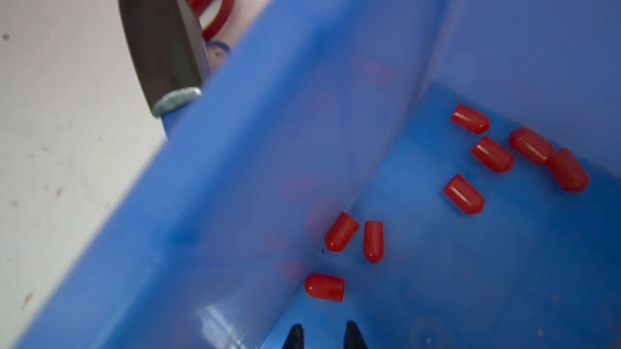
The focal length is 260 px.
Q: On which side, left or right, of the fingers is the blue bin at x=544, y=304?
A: right
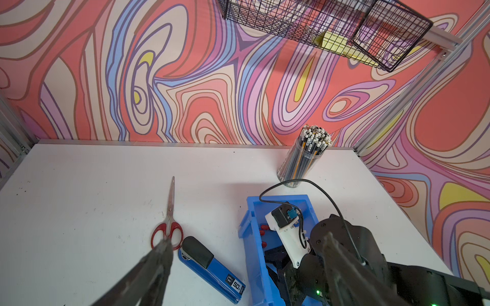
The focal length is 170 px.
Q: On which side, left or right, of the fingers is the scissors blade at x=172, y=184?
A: left
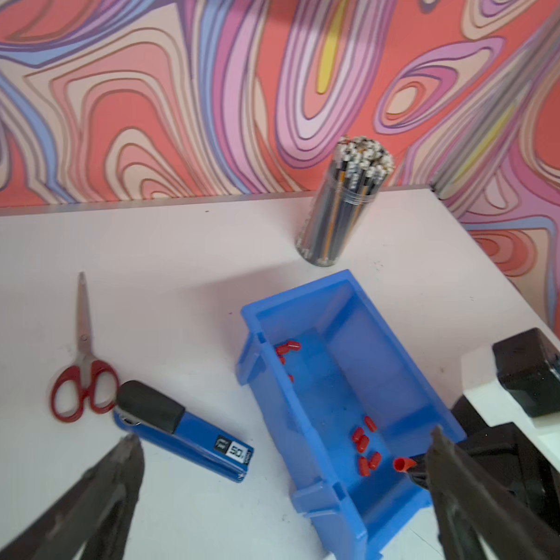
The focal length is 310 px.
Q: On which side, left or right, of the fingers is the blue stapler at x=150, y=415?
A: left
